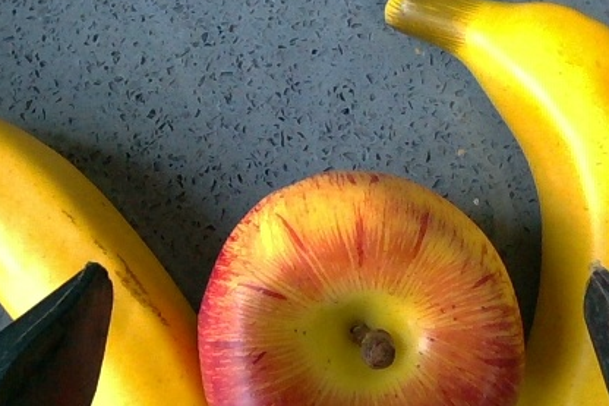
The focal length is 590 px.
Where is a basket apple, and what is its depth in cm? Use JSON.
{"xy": [363, 333], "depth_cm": 12.0}
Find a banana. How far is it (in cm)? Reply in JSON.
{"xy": [598, 125], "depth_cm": 15.4}
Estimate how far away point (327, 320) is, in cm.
11.7
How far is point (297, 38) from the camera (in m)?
0.20
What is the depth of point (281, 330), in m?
0.11
